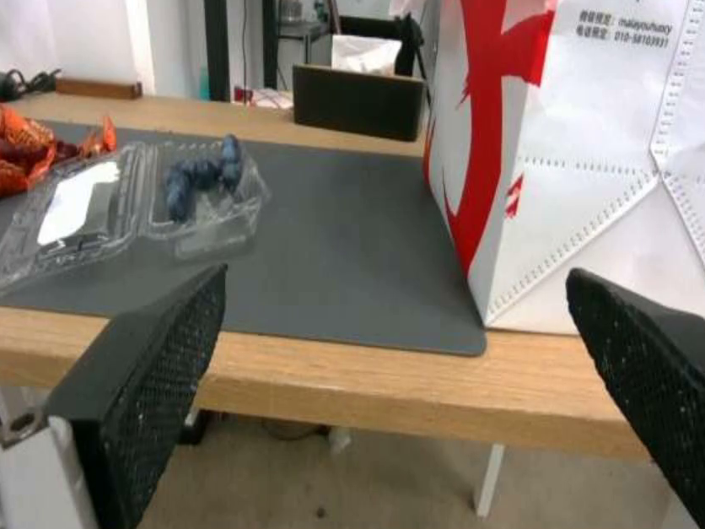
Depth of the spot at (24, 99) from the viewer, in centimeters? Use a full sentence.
In this image, the depth of the spot at (24, 99) is roughly 74.7 cm.

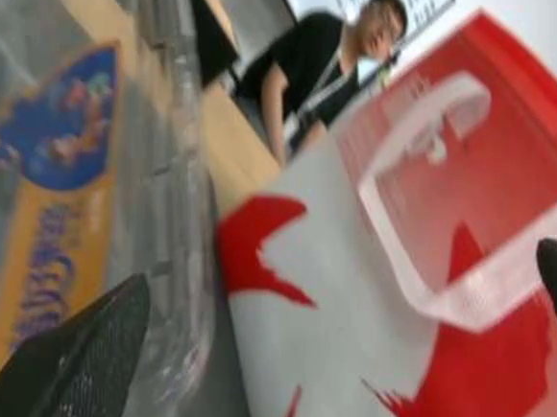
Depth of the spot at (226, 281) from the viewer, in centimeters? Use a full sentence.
In this image, the depth of the spot at (226, 281) is roughly 42.5 cm.

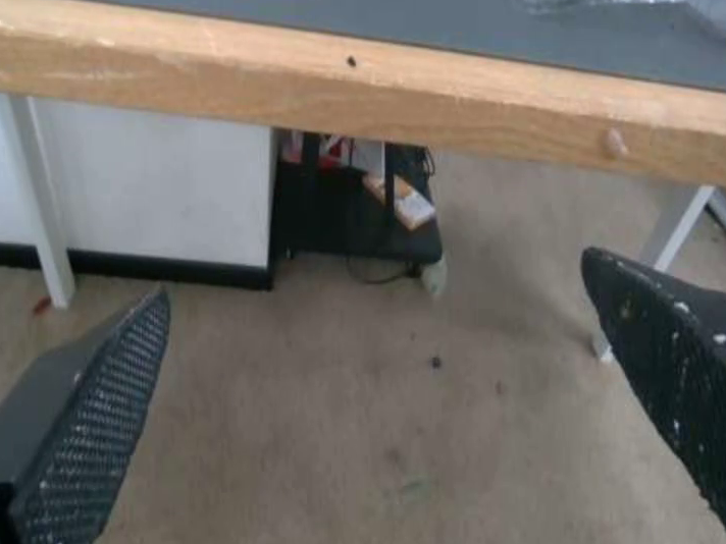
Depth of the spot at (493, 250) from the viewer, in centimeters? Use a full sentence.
In this image, the depth of the spot at (493, 250) is roughly 137.0 cm.

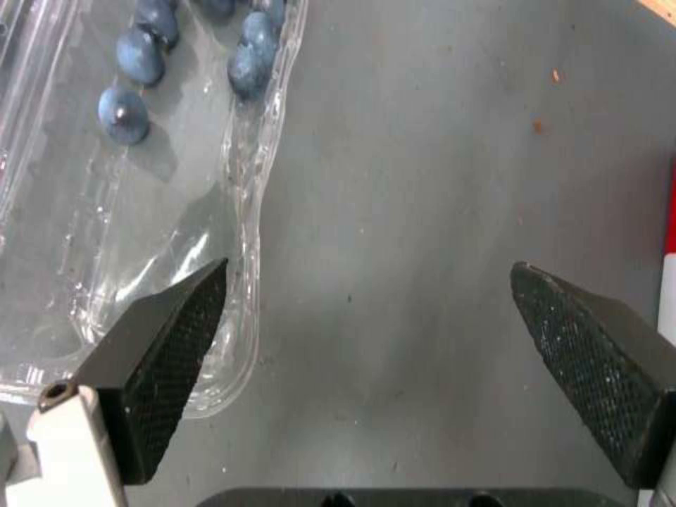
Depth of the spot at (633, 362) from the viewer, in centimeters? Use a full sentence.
In this image, the depth of the spot at (633, 362) is roughly 7.3 cm.

